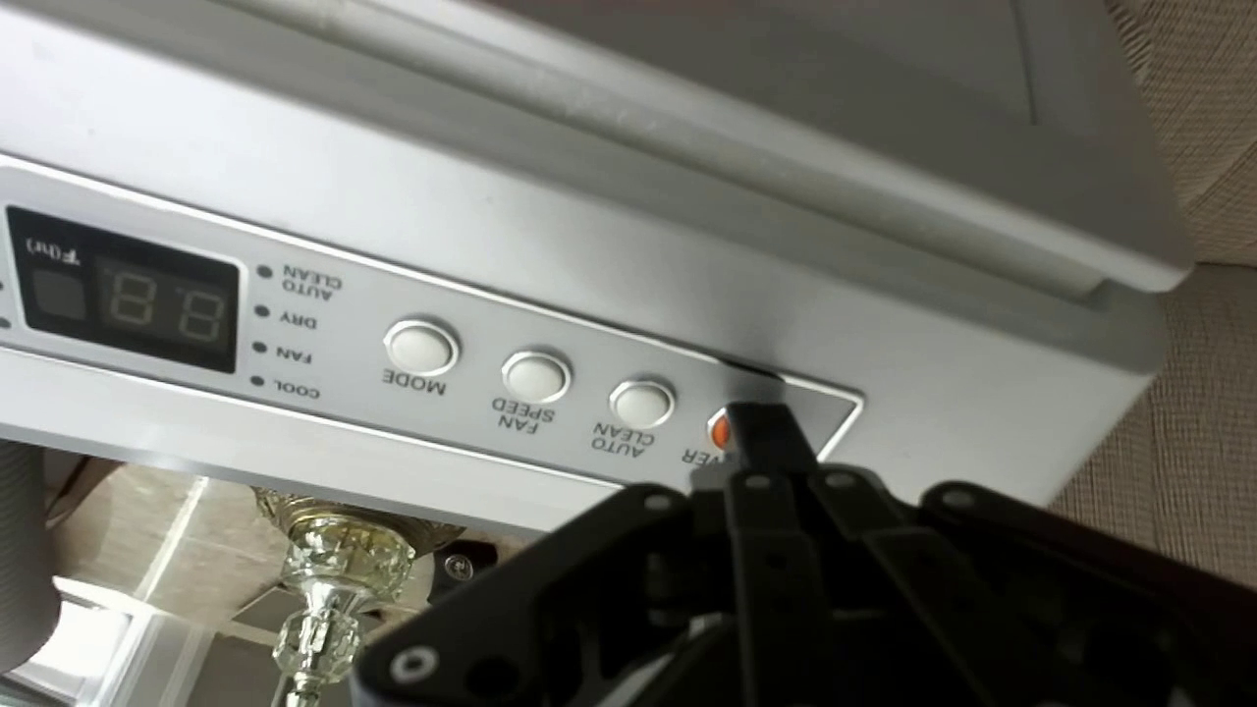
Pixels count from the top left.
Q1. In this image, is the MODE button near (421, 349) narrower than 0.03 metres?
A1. yes

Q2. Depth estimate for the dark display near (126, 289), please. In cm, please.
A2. 14.4 centimetres

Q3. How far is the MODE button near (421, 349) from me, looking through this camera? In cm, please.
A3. 15.4 centimetres

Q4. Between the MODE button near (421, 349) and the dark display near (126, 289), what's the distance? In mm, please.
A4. 58 millimetres

